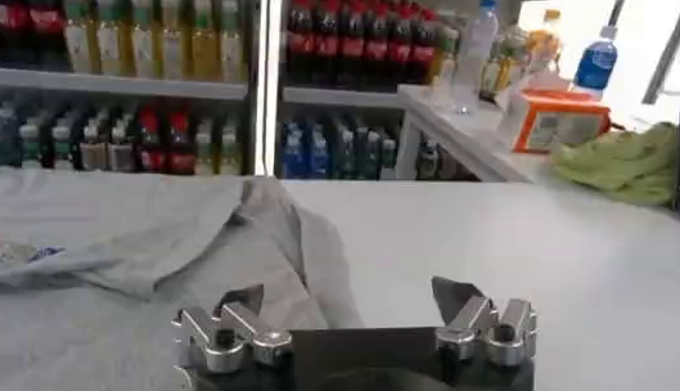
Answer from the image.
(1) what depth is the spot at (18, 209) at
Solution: 0.363 m
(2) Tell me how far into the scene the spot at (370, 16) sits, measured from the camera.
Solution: 1.180 m
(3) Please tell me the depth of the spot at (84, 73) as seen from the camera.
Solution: 1.064 m
